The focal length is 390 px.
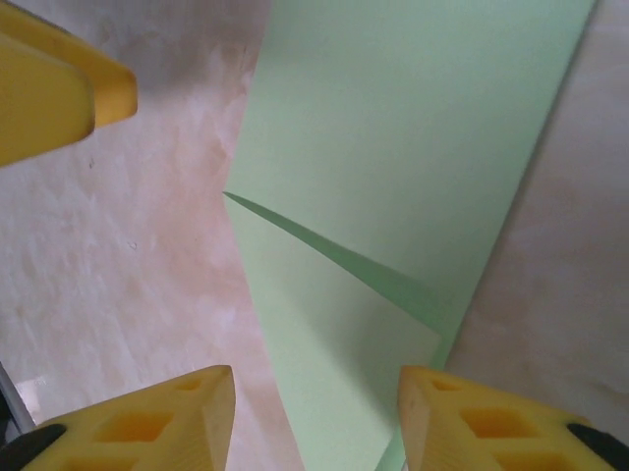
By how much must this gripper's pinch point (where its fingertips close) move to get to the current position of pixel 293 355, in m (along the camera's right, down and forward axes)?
(-0.008, 0.006, 0.044)

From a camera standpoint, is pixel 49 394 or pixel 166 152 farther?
pixel 49 394

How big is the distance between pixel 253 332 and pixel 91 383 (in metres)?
0.136

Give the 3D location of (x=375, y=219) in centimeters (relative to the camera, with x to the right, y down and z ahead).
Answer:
(1.8, -0.6, 11.7)

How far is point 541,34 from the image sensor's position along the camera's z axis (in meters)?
0.090

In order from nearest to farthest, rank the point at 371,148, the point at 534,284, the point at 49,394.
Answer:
the point at 534,284
the point at 371,148
the point at 49,394

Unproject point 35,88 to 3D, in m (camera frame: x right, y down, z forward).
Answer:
(-0.058, -0.031, 0.079)

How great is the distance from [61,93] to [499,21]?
10.4cm

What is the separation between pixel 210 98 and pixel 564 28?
0.392 ft

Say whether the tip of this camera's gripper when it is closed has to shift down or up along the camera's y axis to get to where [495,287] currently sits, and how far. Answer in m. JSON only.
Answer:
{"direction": "up", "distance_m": 0.023}

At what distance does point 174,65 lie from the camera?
16.6 centimetres

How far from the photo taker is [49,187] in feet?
0.786

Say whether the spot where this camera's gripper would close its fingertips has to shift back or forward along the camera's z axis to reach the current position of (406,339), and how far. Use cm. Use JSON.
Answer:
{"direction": "forward", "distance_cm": 2.0}

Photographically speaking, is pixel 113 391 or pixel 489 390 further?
pixel 113 391

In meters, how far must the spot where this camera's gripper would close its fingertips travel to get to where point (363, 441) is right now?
0.044

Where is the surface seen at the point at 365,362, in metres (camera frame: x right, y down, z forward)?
(0.016, 0.039, 0.121)

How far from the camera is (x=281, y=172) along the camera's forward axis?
0.447 ft

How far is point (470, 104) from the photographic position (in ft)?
0.328

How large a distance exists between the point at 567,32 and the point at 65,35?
0.146 metres

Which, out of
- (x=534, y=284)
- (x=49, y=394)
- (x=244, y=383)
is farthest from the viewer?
(x=49, y=394)

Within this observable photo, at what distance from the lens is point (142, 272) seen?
186mm

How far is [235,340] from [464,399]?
0.330 ft

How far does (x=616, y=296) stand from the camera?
85mm

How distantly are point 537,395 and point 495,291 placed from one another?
27mm

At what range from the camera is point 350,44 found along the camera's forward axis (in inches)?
4.67

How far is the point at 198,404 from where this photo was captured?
0.233ft

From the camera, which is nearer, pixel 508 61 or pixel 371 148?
pixel 508 61
